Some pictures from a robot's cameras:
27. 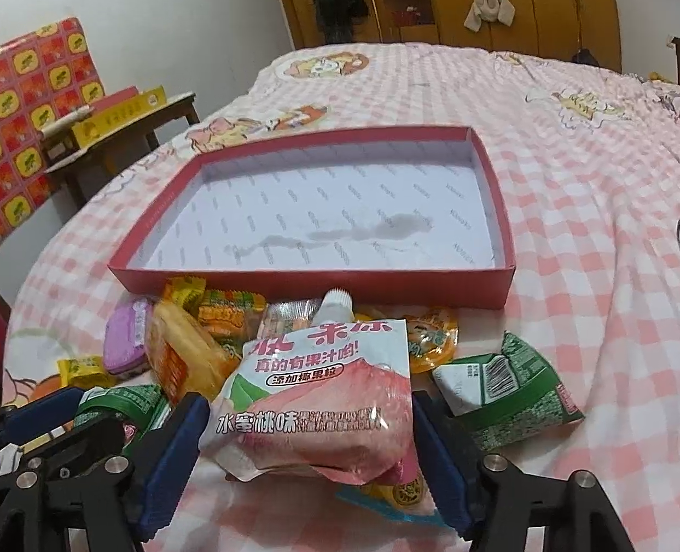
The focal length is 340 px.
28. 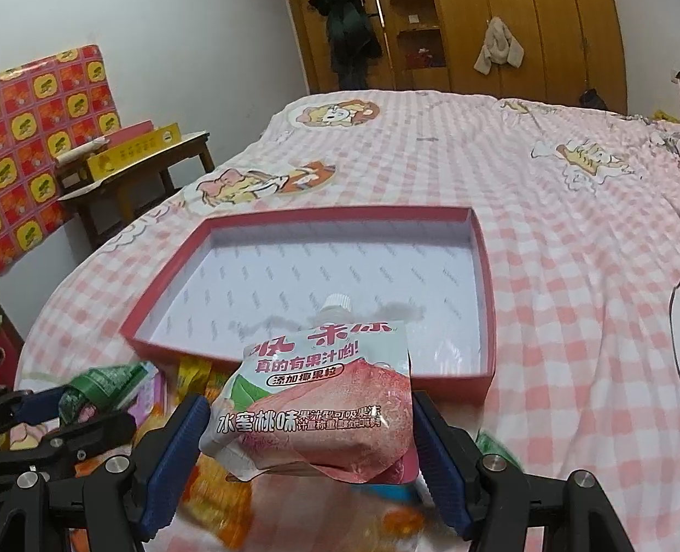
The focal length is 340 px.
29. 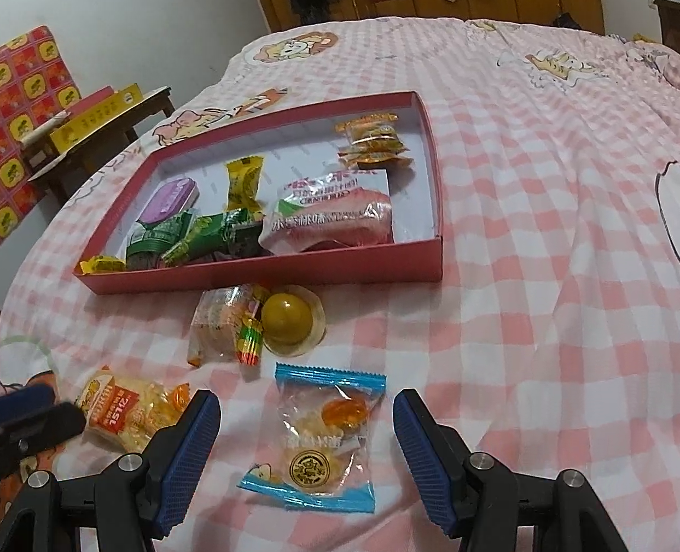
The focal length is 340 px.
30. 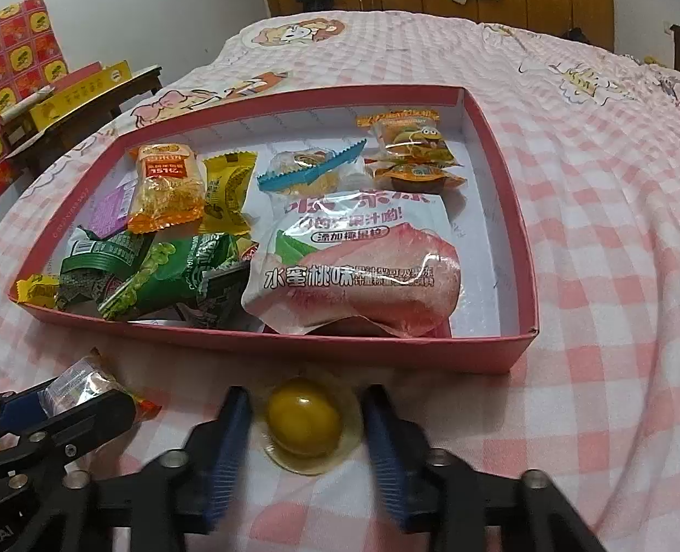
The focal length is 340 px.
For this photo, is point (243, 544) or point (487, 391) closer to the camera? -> point (243, 544)
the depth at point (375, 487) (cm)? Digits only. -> 9.3
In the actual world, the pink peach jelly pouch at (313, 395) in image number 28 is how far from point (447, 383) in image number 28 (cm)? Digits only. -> 9.7
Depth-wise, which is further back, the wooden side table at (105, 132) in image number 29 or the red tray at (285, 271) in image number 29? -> wooden side table
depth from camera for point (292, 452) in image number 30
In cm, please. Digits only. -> 10.2
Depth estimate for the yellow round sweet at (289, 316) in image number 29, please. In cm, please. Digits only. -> 16.5
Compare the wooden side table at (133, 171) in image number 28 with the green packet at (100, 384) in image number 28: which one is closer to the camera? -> green packet
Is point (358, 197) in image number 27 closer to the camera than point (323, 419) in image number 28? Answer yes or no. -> no
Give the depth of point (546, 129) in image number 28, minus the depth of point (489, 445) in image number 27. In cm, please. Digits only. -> 64.4
